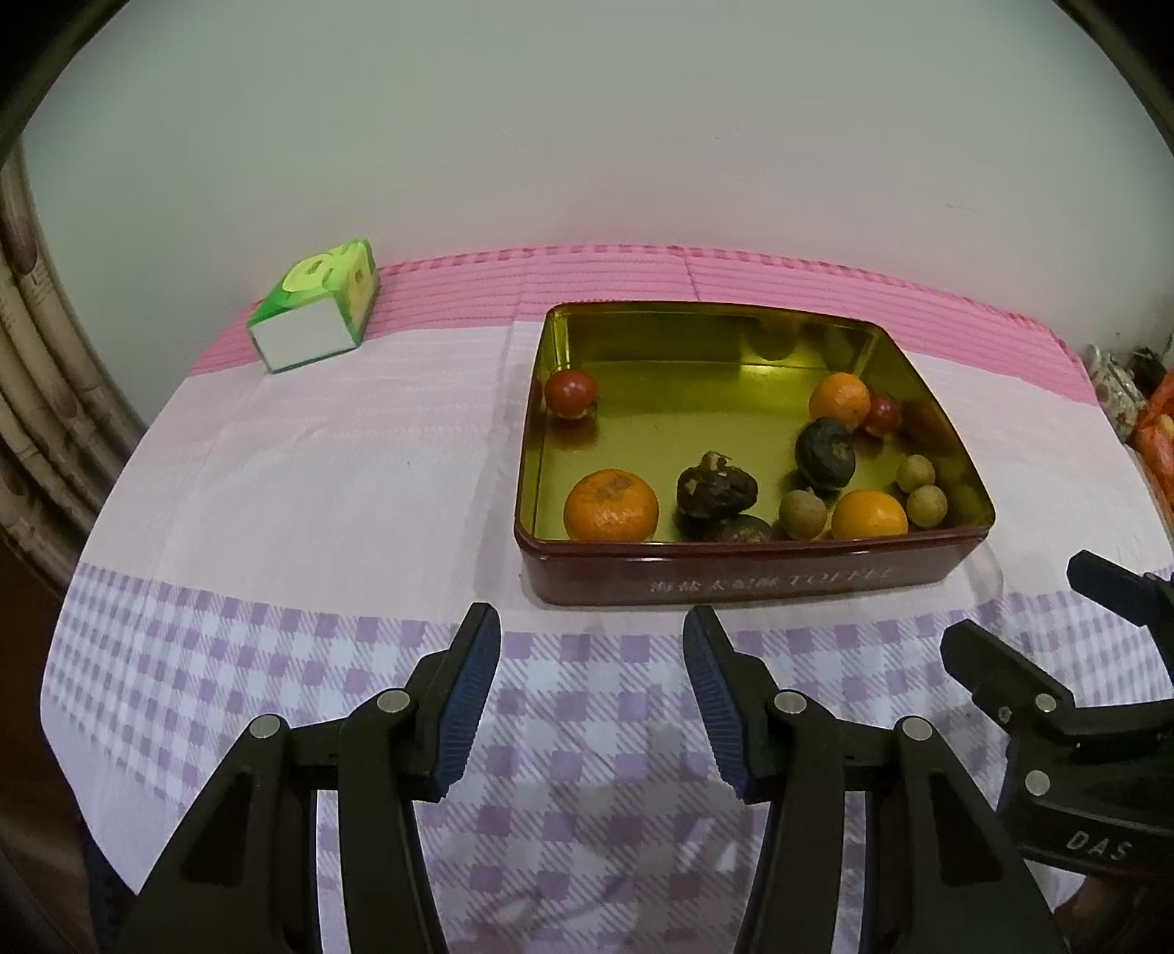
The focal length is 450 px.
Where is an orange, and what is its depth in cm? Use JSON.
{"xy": [609, 505], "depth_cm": 19.0}
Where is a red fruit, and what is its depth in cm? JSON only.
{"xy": [572, 392], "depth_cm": 24.9}
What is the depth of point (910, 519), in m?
0.209
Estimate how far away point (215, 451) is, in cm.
27.2
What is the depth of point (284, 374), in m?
0.326
